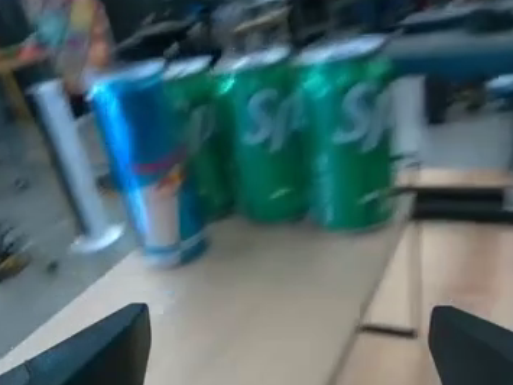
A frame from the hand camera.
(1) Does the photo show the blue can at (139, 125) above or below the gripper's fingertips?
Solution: Above
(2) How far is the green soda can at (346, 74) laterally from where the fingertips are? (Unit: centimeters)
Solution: Right by 5 centimeters
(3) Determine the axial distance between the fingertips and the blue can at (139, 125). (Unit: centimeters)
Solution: 20 centimeters
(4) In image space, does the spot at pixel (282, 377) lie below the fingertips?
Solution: Yes
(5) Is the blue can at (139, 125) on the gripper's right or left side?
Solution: Left
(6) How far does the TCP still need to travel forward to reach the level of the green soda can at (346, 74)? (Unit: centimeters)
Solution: 20 centimeters
